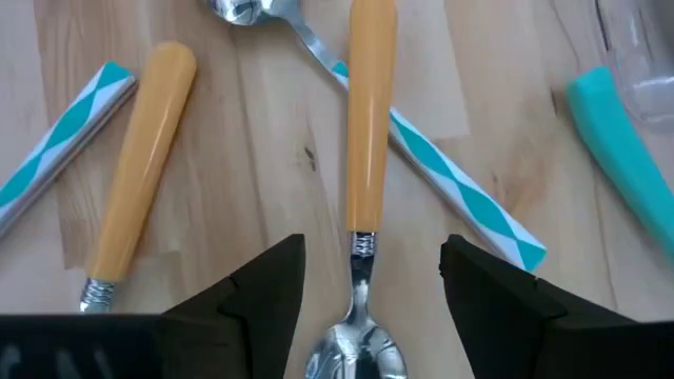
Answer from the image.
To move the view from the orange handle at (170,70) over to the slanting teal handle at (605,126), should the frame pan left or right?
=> right
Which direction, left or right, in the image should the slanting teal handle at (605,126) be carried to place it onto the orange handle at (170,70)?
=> left
